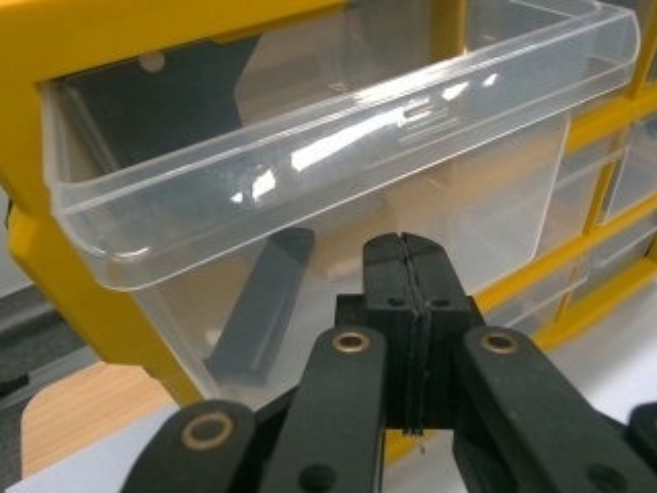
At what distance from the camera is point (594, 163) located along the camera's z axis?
220 millimetres

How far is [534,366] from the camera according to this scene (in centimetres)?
6.6

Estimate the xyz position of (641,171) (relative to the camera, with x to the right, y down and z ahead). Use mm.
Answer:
(199, -48, 270)

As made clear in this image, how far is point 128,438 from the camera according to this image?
1.165 ft

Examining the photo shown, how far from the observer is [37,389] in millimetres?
1146

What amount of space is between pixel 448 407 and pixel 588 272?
0.259 meters

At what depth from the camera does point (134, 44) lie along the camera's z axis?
0.096m

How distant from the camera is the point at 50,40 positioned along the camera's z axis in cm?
8.9

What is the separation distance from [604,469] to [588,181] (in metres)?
0.240

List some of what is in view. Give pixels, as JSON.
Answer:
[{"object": "protruding clear drawer", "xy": [329, 132]}]

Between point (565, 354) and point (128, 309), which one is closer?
point (128, 309)

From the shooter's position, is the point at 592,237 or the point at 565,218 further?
the point at 592,237

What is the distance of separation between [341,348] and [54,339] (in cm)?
143.9

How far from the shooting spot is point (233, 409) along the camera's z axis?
0.061m

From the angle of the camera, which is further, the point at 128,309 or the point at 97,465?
the point at 97,465

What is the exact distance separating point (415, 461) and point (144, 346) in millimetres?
238

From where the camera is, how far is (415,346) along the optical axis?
0.268 ft

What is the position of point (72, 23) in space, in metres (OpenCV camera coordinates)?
(-0.050, -0.043, 0.089)
